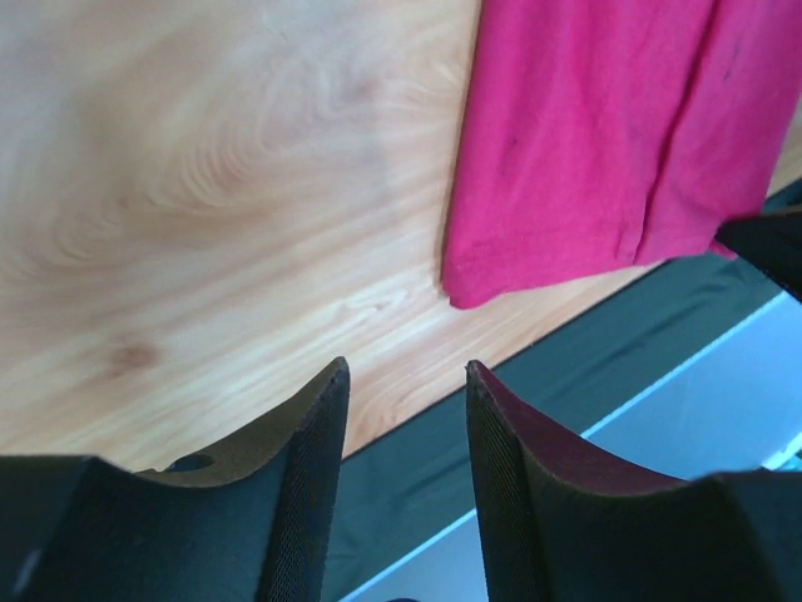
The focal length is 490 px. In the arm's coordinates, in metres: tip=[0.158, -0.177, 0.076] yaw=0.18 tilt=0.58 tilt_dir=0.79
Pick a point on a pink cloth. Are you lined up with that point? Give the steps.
Pink cloth: at (628, 122)
Going straight down, the gripper lands at: (327, 276)
Gap right in the image: about 0.156 m
Gap up in the image: about 0.049 m
Image right, in the arm's axes = (cos(yaw), sin(yaw)) = (cos(0.18), sin(0.18)) = (0.984, 0.179)
Image up, in the arm's axes = (-sin(yaw), cos(yaw)) = (-0.179, 0.984)
Move = gap right * image right + gap up * image up = 0.156 * (0.984, 0.179) + 0.049 * (-0.179, 0.984) = (0.145, 0.076) m
Target = tip + move = (0.158, -0.177) + (0.145, 0.076) = (0.303, -0.101) m
Distance to move = sqrt(0.145^2 + 0.076^2) = 0.164 m
Lined up (within 0.02 m)? 0.164 >= 0.02, so no
